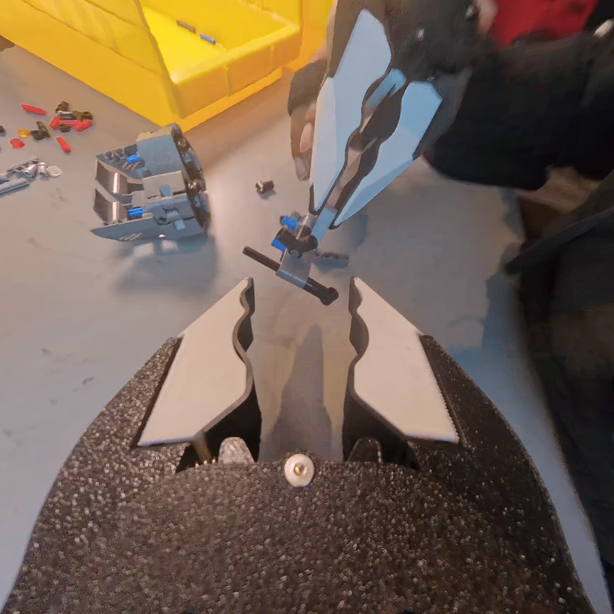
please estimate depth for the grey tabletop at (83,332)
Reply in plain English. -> Approximately 15.6cm.
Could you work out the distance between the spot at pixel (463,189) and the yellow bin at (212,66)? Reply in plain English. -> Estimated: 28.7cm.
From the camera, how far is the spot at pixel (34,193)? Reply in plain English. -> I'd say 19.4cm.
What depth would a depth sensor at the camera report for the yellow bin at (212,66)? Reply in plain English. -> Estimated at 22.5cm.
